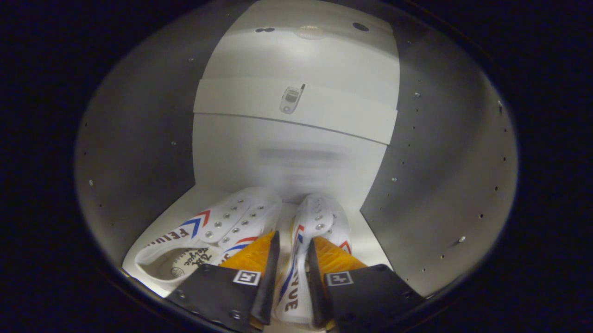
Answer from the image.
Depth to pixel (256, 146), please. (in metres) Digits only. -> 0.225
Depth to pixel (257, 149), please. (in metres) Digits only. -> 0.227
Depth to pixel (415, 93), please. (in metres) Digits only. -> 0.142
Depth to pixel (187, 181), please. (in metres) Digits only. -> 0.221
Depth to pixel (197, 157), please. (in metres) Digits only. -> 0.228
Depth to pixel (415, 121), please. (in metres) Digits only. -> 0.153
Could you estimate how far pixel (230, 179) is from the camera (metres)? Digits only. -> 0.249
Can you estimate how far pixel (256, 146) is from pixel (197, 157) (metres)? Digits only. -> 0.119
